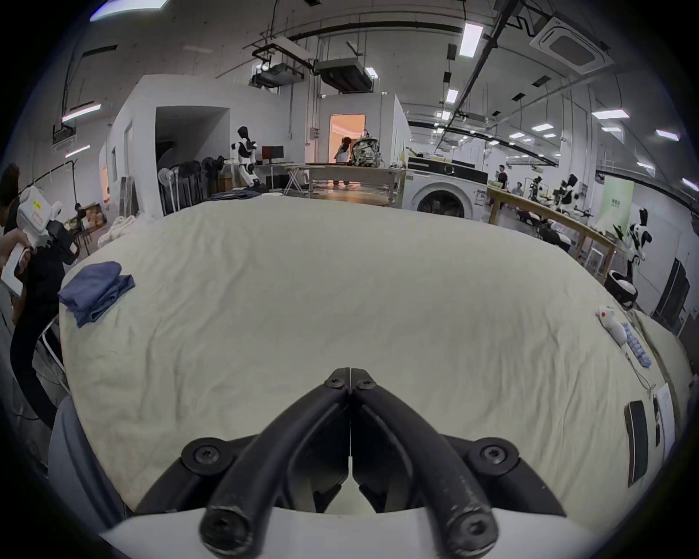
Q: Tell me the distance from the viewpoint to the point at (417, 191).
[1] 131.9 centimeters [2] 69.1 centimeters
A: [1] 131.9 centimeters
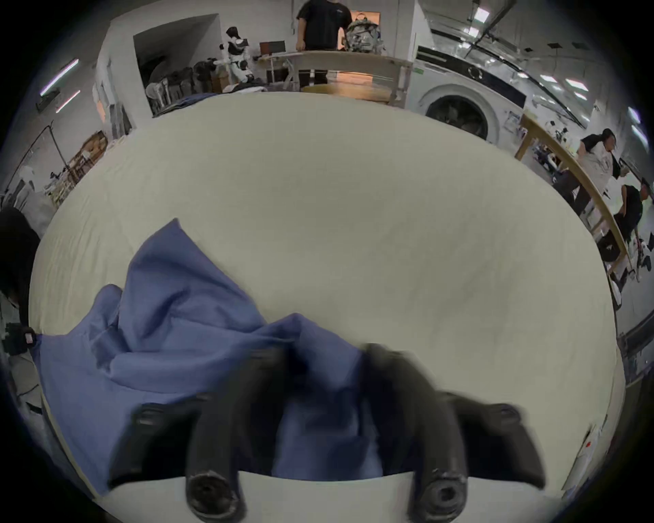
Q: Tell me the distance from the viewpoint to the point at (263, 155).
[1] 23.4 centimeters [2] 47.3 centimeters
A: [1] 23.4 centimeters
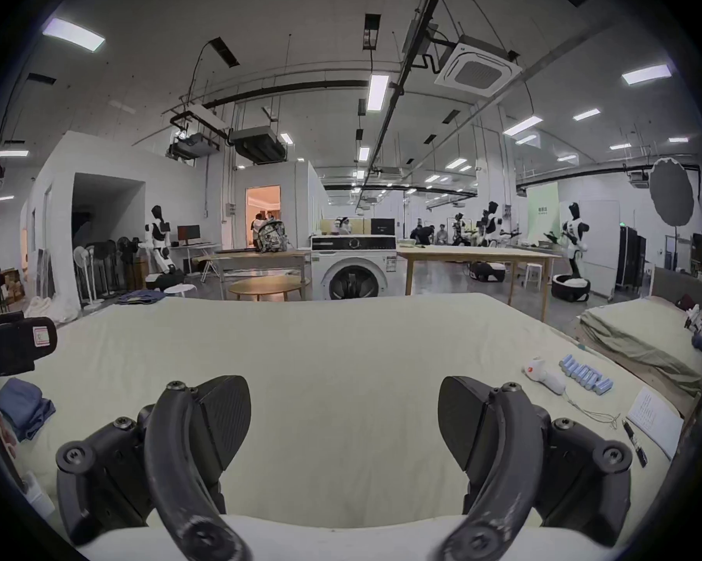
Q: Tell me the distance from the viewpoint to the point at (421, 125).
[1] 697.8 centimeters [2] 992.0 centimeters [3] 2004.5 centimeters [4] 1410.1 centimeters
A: [1] 697.8 centimeters
